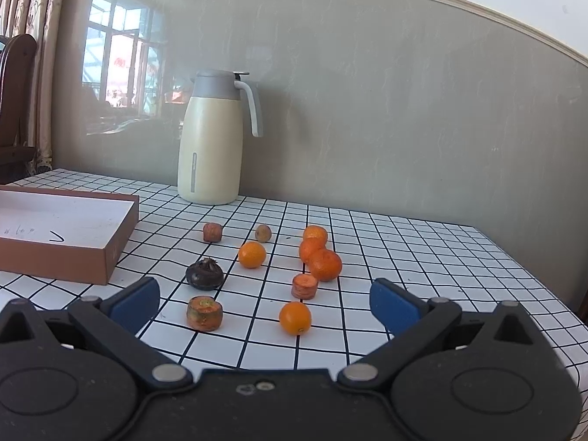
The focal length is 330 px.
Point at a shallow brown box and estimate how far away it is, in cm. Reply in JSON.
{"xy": [42, 233], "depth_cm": 41.4}
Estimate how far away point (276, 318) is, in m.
0.32
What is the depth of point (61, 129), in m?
0.81
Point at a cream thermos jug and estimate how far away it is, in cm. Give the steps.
Pixel: (209, 166)
Edges: (212, 205), (230, 72)
Span in pixels = √((230 − 212)² + (205 − 72)²) = 134 px
Actual span ≈ 26.8 cm
Distance from the camera = focal length × actual span / span in pixels = 330 × 26.8 / 134 = 66.0 cm
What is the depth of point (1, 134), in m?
0.66
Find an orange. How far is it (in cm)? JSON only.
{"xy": [294, 317], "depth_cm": 29.1}
